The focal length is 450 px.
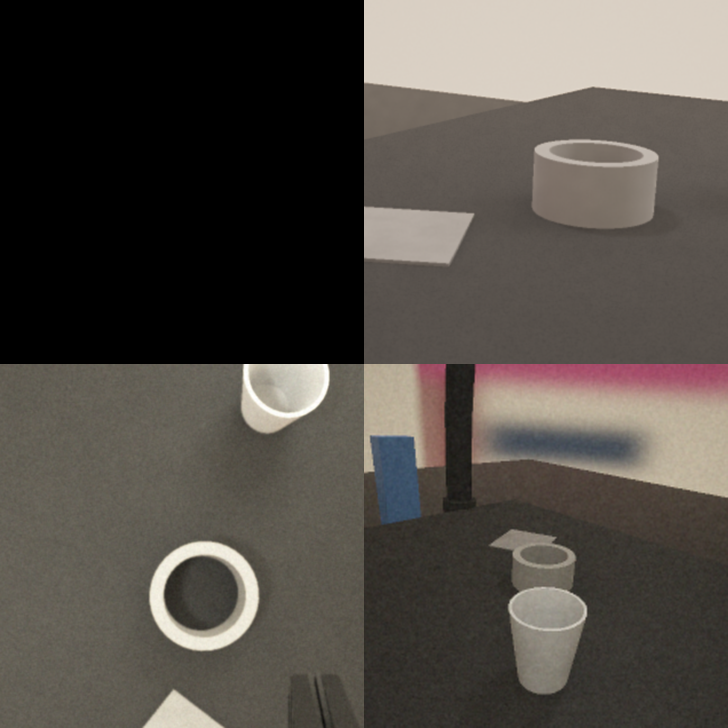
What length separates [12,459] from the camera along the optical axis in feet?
1.51

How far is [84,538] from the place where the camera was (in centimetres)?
45.9

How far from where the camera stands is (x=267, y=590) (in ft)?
1.51

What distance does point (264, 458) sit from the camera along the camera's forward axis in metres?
0.47

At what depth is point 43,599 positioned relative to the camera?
0.46 metres

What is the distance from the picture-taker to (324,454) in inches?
18.53

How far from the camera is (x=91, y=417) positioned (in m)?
0.47

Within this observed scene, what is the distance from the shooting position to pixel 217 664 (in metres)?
0.46

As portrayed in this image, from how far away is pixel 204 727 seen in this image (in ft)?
1.48
